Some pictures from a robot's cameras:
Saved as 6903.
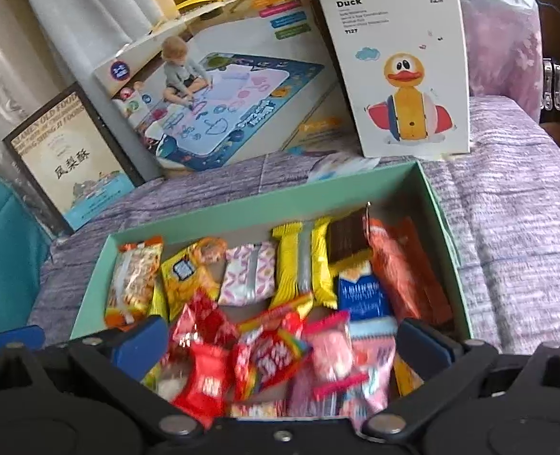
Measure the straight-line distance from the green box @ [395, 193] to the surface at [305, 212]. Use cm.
9.7cm
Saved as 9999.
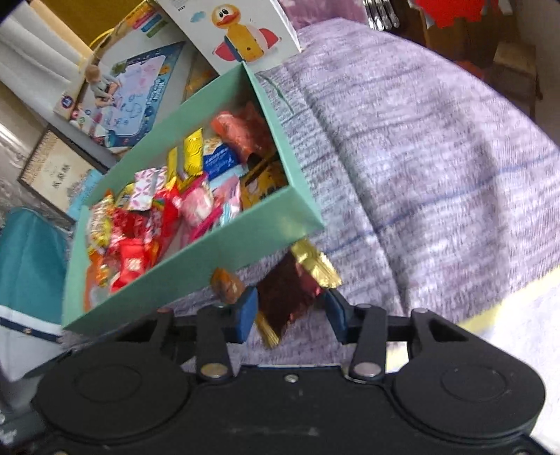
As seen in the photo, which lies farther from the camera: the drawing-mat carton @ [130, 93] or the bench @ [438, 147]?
the drawing-mat carton
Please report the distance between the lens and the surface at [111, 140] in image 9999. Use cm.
44.1cm
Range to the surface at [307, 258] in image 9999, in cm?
18.2cm
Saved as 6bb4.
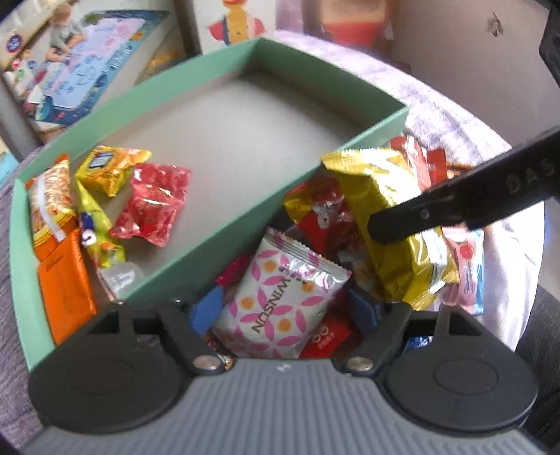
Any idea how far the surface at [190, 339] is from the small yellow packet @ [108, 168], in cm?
22.2cm
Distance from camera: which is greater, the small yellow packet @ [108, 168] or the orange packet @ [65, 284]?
the small yellow packet
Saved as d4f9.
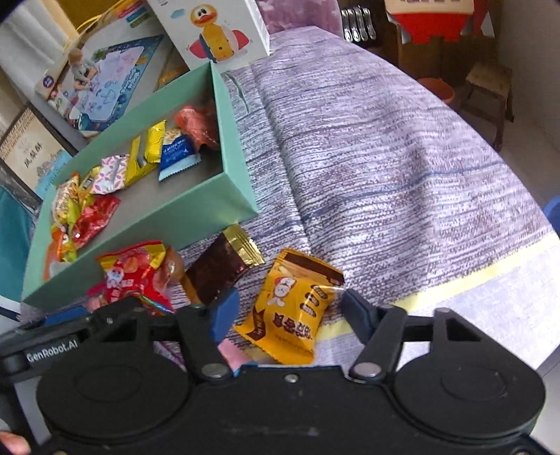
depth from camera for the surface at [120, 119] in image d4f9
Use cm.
30.3cm
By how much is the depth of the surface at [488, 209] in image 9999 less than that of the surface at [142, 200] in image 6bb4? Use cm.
4.8cm
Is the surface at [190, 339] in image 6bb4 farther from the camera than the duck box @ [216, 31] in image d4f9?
no
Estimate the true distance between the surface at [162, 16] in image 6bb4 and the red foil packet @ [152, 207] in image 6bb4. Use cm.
36.1cm
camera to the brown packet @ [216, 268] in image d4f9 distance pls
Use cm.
19.1cm
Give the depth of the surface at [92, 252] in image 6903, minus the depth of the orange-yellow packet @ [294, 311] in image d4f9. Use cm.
36.6cm
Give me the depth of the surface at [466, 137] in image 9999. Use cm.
16.8cm
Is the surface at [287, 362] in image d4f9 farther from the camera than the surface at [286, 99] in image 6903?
no
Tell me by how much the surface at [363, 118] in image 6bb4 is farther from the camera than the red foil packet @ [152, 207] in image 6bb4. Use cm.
6.7cm
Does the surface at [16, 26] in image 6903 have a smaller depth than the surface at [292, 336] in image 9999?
no
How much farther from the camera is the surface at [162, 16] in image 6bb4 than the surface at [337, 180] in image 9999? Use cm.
8.9cm
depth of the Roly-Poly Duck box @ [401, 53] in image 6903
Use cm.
31.4cm
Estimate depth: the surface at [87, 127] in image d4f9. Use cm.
41.3cm
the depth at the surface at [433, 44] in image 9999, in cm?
51.5cm
